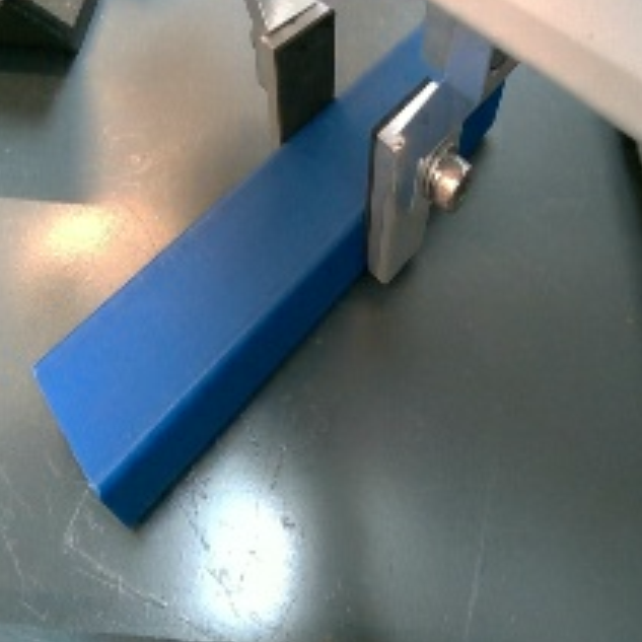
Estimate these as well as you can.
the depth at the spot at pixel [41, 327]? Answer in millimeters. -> 137
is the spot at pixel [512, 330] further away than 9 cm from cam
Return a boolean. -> true
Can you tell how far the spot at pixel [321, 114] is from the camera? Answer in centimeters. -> 15.6
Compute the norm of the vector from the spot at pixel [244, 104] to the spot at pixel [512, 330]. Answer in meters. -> 0.109
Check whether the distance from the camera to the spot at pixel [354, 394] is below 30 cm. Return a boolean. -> true
